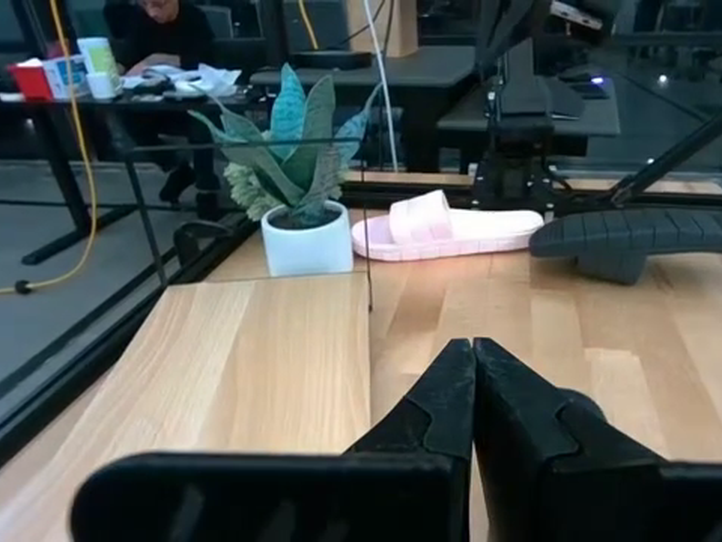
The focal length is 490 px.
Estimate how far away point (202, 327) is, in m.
0.41
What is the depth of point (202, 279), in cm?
56.9
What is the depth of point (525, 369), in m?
0.09
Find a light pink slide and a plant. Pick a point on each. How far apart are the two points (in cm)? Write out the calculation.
Light pink slide: pixel (427, 231), depth: about 60.0 cm
Plant: pixel (288, 173), depth: about 47.6 cm
Gap across the image: about 14.4 cm
Depth gap = 60.0 - 47.6 = 12.4 cm
Straight-line distance = sqrt(gap across the image^2 + depth gap^2) = sqrt(14.4^2 + 12.4^2) = 19.0 cm
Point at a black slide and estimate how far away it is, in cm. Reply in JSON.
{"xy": [608, 238], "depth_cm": 52.6}
